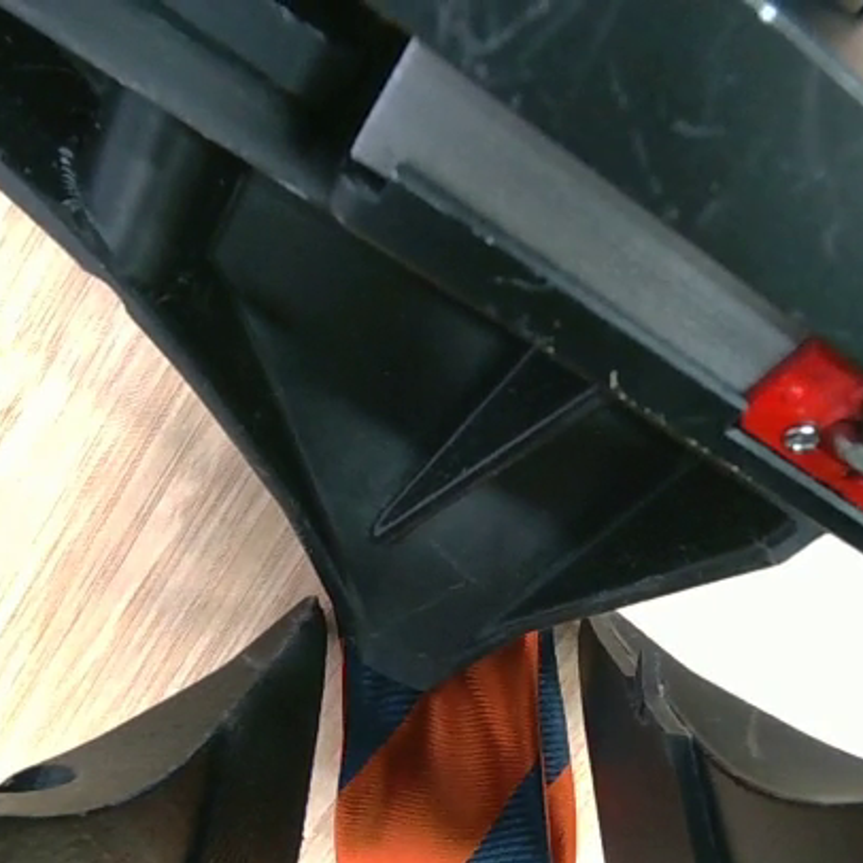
depth from camera for the fabric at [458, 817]
(Unit: inches) It's roughly 5.6 inches from the lens.
